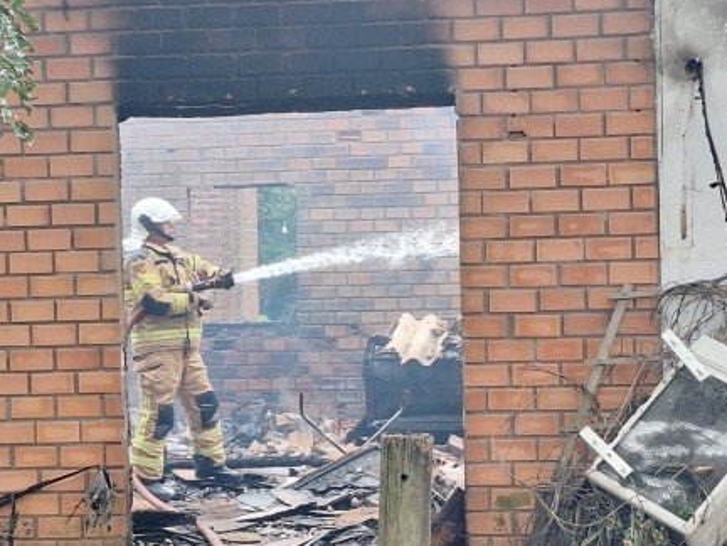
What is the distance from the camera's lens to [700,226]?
6.24 metres

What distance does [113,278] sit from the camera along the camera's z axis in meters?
6.38

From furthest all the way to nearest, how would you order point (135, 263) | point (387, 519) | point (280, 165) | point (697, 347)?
point (280, 165), point (135, 263), point (697, 347), point (387, 519)

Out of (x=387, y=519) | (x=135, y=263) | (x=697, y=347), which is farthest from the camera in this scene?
(x=135, y=263)

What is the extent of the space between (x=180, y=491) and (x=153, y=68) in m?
4.52

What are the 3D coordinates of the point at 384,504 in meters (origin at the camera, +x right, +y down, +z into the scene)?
(0.08, 0.87, 4.94)

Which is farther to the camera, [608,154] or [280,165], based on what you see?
[280,165]

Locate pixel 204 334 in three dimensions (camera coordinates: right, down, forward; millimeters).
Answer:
(-1845, 712, 15324)

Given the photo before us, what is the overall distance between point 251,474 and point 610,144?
5317 mm

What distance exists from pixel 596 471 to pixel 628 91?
70.0 inches

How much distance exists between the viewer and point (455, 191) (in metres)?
14.9

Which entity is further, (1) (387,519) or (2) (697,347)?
(2) (697,347)

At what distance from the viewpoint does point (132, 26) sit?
20.9 ft

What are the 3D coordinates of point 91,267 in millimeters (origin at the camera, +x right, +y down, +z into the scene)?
(-1310, -28, 6365)

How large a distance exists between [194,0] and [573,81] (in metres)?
1.85

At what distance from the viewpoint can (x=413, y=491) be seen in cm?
491

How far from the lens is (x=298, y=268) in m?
15.0

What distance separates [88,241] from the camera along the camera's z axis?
6366 millimetres

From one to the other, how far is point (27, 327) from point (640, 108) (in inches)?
123

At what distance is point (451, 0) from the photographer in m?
6.30

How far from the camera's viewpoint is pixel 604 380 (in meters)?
6.27

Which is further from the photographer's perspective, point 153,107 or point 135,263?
point 135,263

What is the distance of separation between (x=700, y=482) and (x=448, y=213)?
953cm
